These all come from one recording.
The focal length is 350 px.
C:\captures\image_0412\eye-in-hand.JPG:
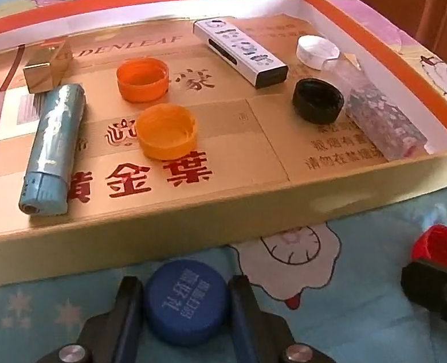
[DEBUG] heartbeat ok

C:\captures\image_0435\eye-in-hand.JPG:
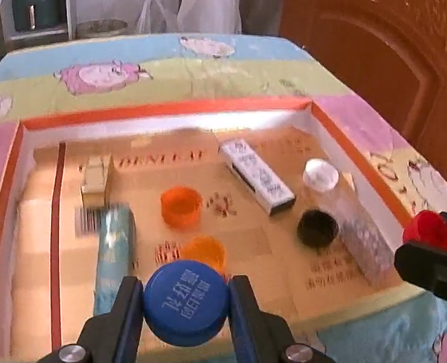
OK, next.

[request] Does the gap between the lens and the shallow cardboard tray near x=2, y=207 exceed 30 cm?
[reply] No
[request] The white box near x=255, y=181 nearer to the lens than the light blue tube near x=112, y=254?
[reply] No
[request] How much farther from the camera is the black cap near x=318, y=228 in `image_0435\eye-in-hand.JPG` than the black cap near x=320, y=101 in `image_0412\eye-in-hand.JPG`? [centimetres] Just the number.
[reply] 5.5
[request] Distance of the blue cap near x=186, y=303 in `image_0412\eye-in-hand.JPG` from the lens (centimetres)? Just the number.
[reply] 10.9
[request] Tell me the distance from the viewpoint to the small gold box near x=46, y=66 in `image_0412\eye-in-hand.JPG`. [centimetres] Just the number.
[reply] 17.8
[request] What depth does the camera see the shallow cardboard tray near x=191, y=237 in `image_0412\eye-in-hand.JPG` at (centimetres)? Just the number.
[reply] 12.6
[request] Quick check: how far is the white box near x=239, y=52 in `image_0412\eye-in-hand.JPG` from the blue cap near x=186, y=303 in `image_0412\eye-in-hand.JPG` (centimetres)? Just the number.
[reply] 16.1
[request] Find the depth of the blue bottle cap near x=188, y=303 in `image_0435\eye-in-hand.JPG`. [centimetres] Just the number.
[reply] 10.8
